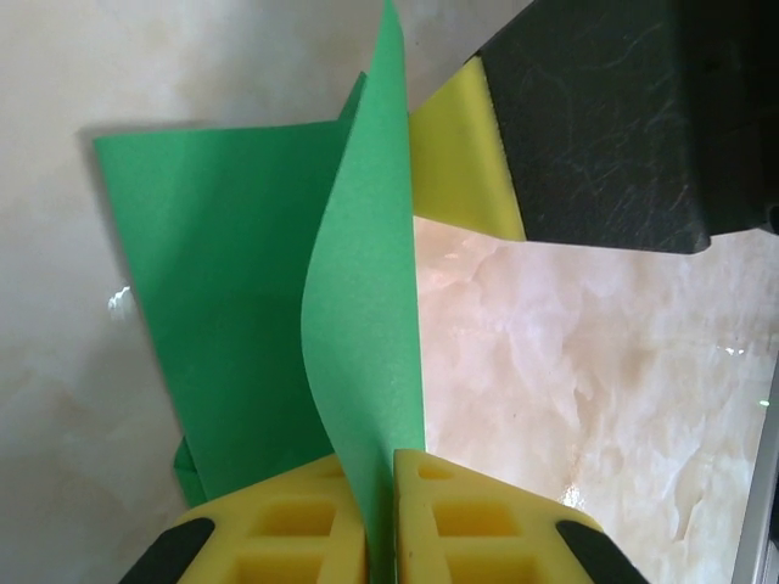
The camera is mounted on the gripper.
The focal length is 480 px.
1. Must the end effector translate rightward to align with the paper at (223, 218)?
No
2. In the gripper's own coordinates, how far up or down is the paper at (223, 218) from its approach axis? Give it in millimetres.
46 up
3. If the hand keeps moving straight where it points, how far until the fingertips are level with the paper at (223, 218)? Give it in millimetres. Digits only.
18
